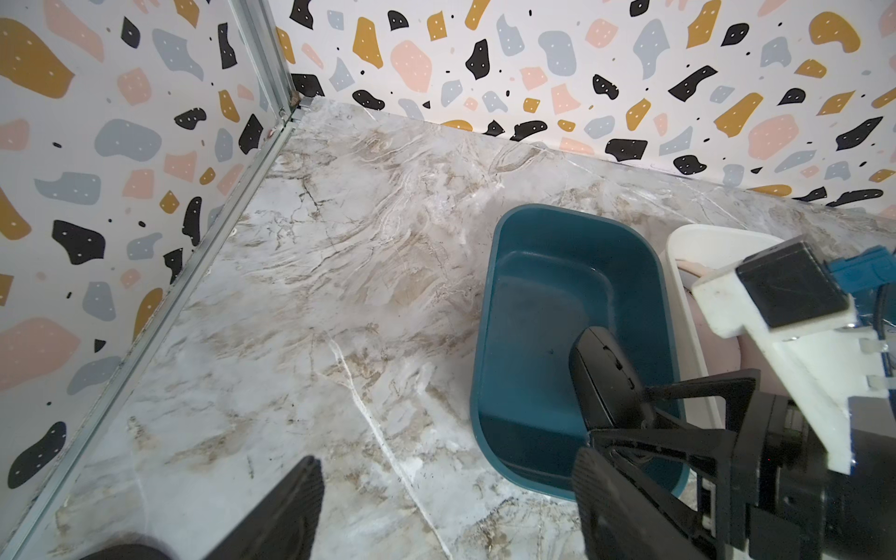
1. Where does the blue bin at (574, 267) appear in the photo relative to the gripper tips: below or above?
Above
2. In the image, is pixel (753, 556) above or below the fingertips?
Below
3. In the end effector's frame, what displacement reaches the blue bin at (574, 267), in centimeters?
15.2 cm right, 5.2 cm down, 27.2 cm forward
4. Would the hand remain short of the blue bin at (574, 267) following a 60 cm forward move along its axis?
No
